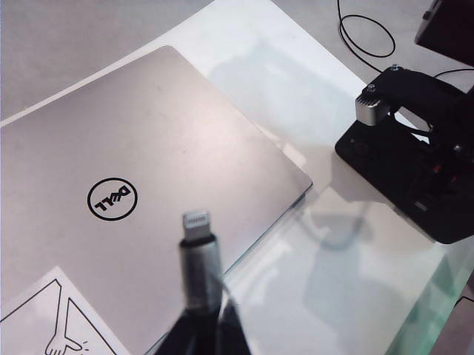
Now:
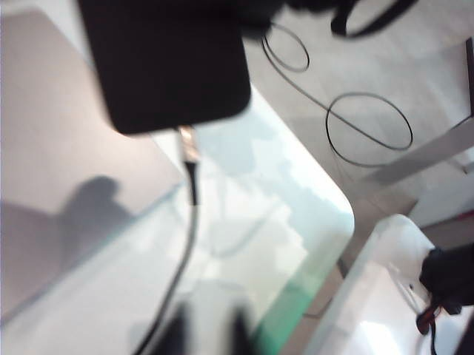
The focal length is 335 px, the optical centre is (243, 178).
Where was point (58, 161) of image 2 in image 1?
[204, 175]
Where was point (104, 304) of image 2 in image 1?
[257, 305]
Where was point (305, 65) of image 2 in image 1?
[391, 47]
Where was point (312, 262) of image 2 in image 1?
[454, 259]
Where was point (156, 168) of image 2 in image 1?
[285, 173]
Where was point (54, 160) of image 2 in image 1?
[200, 175]
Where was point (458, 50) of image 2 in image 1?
out of view
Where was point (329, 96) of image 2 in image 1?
hidden
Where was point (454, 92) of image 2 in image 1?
out of view
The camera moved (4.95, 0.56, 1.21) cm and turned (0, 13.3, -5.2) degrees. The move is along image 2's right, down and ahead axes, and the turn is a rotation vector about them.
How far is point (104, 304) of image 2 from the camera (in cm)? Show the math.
Same point in image 1: (257, 305)
Lens distortion: small
With the camera's turn undone = (257, 305) rotated by (0, -13.3, 5.2) degrees = (167, 305)
Disparity in x = 167 - 104 = 63 px
Pixels from centre = 167 - 243 = -76 px
Depth = (focal length * move right - pixels from centre * move ahead) / disparity = (335 * 4.95 - (-76) * 1.21) / 63 = (1658.25 - (-91.96)) / 63 = 1750.21 / 63 = 27.8 cm
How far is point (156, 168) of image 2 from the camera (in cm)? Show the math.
Same point in image 1: (285, 173)
Lens distortion: small
With the camera's turn undone = (285, 173) rotated by (0, -13.3, 5.2) degrees = (207, 173)
Disparity in x = 207 - 156 = 51 px
Pixels from centre = 207 - 243 = -36 px
Depth = (focal length * move right - pixels from centre * move ahead) / disparity = (335 * 4.95 - (-36) * 1.21) / 51 = (1658.25 - (-43.56)) / 51 = 1701.81 / 51 = 33.4 cm
